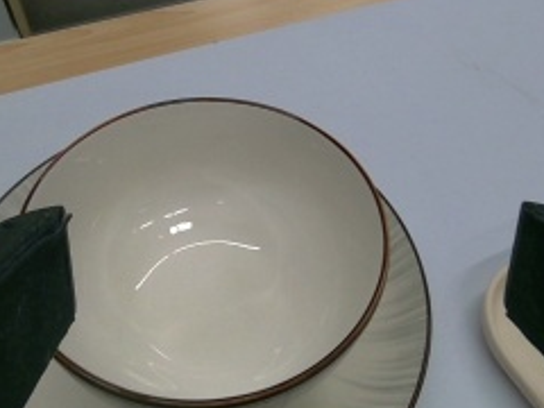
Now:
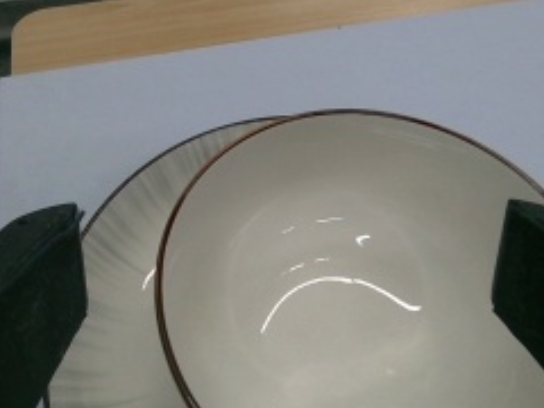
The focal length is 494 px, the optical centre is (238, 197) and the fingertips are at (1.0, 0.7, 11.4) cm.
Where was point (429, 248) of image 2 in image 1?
[281, 211]
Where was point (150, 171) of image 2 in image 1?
[33, 176]
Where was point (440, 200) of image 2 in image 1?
[285, 169]
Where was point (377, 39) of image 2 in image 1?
[248, 48]
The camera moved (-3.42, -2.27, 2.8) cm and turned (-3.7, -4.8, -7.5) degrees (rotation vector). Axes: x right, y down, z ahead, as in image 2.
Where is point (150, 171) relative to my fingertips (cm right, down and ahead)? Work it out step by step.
In image 1: (33, 176)
Lens distortion: small
With the camera's turn undone = (33, 176) rotated by (3.7, 4.8, 7.5) degrees = (85, 122)
Parallax in x = 85 - 150 = -65 px
Pixels from centre = 85 - 238 = -153 px
Depth = (focal length * move right - pixels from centre * move ahead) / parallax = (494 * (-3.42) - (-153) * 2.8) / (-65) = (-1689.48 - (-428.4)) / (-65) = -1261.08 / (-65) = 19.4 cm
Right of the camera = (x - centre x) * depth / focal length = (150 - 238) * 19.4 / 494 = -3.5 cm
Down from the camera = (y - centre y) * depth / focal length = (171 - 197) * 19.4 / 494 = -1.0 cm
From the fingertips = (right, down, depth) - fingertips = (-3.5, -1.0, 19.4) - (1.0, 0.7, 11.4) = (-4.5, -1.7, 8.0) cm
Between the fingers? no
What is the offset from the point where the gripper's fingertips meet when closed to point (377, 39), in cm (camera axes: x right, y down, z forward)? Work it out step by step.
In image 1: (248, 48)
Lens distortion: small
With the camera's turn undone = (248, 48) rotated by (3.7, 4.8, 7.5) degrees = (312, 17)
Parallax in x = 312 - 377 = -65 px
Pixels from centre = 312 - 238 = 74 px
Depth = (focal length * move right - pixels from centre * move ahead) / parallax = (494 * (-3.42) - 74 * 2.8) / (-65) = (-1689.48 - 207.2) / (-65) = -1896.68 / (-65) = 29.2 cm
Right of the camera = (x - centre x) * depth / focal length = (377 - 238) * 29.2 / 494 = 8.2 cm
Down from the camera = (y - centre y) * depth / focal length = (39 - 197) * 29.2 / 494 = -9.3 cm
From the fingertips = (right, down, depth) - fingertips = (8.2, -9.3, 29.2) - (1.0, 0.7, 11.4) = (7.2, -10.0, 17.8) cm
Between the fingers? no
